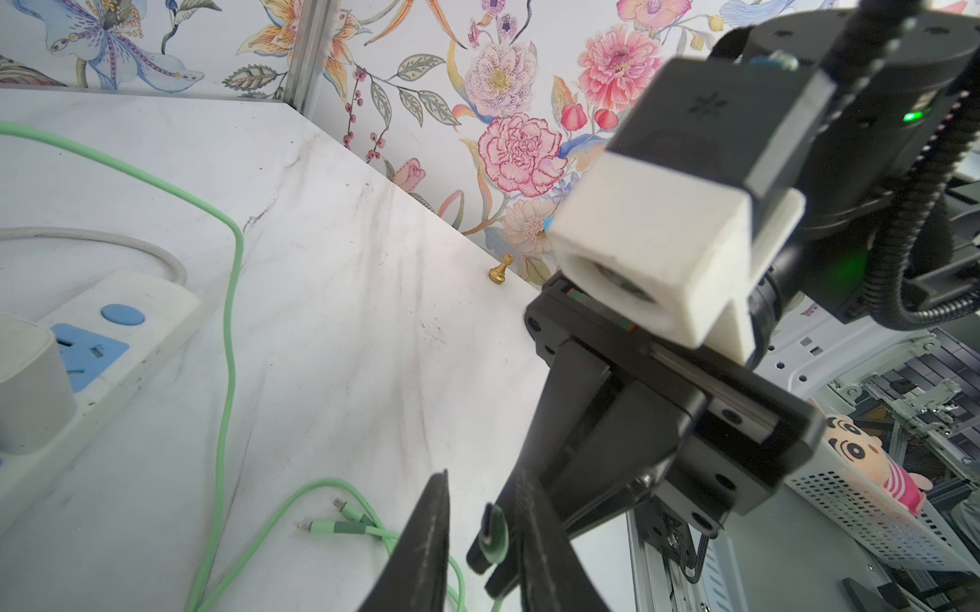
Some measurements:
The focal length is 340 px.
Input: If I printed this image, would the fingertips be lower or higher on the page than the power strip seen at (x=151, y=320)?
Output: lower
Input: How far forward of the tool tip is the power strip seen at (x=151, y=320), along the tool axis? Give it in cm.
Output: approximately 12.4 centimetres
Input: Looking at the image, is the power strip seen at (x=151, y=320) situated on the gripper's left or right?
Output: left
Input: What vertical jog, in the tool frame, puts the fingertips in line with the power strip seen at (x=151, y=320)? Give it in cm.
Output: down 2.1 centimetres
